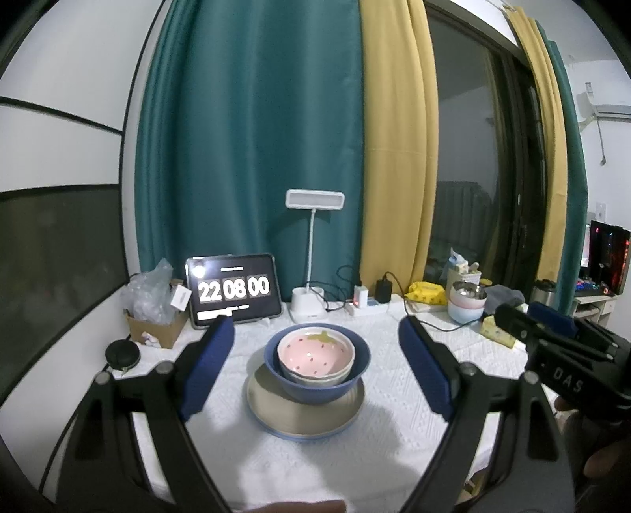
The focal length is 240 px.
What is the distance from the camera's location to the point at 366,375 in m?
0.439

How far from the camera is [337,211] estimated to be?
0.702 meters

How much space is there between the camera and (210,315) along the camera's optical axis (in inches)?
21.98

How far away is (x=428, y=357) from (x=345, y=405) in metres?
0.335

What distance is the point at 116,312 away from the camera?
0.414m

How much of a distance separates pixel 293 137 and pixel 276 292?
42.9 centimetres

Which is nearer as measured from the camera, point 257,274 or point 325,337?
point 325,337

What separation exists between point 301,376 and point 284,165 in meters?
0.531

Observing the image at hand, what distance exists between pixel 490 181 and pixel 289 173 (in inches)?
55.59

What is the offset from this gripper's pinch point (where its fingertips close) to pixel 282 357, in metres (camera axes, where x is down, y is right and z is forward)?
(0.126, -0.049, 0.224)

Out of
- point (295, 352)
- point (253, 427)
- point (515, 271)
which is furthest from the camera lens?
point (515, 271)

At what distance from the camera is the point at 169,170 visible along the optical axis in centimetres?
56.8

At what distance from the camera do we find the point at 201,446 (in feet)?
0.788

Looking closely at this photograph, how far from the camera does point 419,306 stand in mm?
708

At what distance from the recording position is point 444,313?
0.682 metres

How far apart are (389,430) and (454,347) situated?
0.318 meters

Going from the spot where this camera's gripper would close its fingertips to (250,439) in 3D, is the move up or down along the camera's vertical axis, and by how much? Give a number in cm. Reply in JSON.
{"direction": "down", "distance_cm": 23.8}

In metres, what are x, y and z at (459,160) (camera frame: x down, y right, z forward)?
(-0.605, 0.930, 1.266)

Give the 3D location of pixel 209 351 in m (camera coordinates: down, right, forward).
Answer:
(0.040, -0.044, 0.089)

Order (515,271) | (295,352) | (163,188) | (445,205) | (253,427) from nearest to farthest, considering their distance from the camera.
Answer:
(253,427) < (295,352) < (163,188) < (515,271) < (445,205)

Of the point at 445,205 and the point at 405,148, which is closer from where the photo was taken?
the point at 405,148

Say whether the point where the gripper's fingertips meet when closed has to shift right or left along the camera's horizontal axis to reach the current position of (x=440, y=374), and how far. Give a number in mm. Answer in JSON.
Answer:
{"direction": "right", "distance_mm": 46}

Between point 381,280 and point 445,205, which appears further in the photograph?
point 445,205

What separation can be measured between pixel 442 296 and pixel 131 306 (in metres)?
0.860

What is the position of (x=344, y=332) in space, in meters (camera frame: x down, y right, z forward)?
(0.138, 0.053, 0.416)

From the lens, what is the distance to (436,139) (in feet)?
2.021

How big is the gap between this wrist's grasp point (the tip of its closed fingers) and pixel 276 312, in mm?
540
